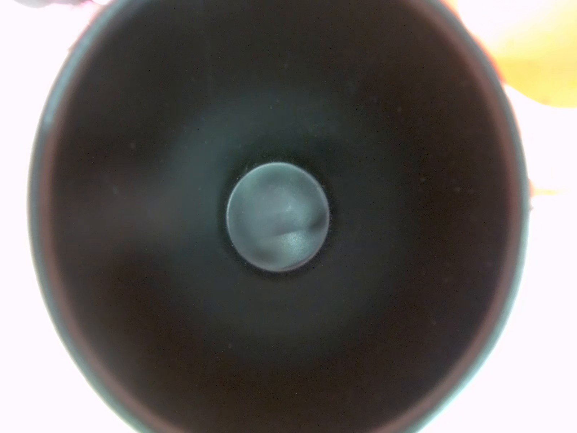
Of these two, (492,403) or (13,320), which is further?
(492,403)

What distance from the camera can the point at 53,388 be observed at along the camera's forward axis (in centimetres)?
18.3

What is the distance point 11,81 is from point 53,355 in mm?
200

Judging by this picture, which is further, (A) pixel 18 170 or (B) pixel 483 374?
(B) pixel 483 374

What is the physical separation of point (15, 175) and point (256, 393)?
9.58 inches

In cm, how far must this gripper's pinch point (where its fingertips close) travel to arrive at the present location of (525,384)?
24.5

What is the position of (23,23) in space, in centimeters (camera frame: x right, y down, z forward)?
(-20.4, -13.8, 17.7)

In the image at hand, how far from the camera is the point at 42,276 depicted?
4.5 cm

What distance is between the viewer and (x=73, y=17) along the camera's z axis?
179 mm

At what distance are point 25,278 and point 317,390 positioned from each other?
0.241 m

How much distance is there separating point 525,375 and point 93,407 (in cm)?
35.0

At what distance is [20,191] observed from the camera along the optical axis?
0.179 meters

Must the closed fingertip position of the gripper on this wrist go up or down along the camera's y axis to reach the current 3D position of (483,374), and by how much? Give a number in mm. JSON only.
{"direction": "down", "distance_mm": 71}

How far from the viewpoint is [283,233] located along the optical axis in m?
0.142

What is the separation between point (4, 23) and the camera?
0.577 feet

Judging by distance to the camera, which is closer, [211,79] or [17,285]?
[211,79]

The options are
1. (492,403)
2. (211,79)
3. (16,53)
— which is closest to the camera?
(211,79)

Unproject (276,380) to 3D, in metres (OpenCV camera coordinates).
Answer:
(-0.004, 0.045, 0.072)

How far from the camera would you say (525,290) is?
0.686 ft

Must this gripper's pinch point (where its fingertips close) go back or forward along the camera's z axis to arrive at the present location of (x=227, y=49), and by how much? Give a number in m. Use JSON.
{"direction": "back", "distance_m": 0.035}

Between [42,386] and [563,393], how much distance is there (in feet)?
1.382

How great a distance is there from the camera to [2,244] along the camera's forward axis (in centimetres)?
17.9

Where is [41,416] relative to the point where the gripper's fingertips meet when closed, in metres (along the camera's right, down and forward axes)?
(-0.187, 0.095, 0.088)

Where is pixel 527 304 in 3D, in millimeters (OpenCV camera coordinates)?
(198, 68, 209)

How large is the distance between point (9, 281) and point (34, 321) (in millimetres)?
34

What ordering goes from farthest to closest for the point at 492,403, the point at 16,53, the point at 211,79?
the point at 492,403 > the point at 16,53 > the point at 211,79

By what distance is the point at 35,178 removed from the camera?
45 mm
